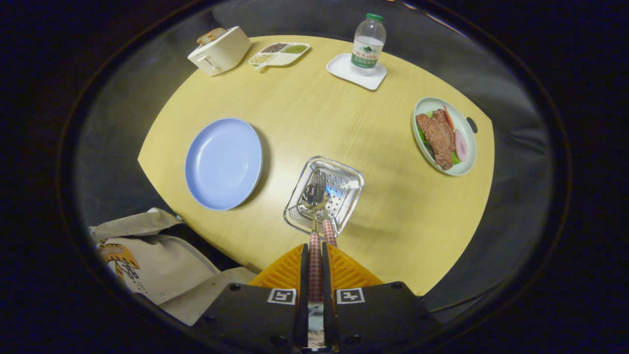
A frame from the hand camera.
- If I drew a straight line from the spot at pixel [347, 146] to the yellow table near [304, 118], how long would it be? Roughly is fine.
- 11cm
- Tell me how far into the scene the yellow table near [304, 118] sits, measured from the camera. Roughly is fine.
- 31cm
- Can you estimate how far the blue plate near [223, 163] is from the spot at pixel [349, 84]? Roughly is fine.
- 35cm
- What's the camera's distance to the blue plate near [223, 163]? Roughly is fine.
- 31cm
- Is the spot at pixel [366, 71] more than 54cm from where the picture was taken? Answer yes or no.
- no
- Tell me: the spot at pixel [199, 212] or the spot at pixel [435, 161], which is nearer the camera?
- the spot at pixel [435, 161]
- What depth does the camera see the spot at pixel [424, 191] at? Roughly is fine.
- 29cm
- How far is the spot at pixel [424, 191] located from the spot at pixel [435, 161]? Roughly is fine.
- 8cm
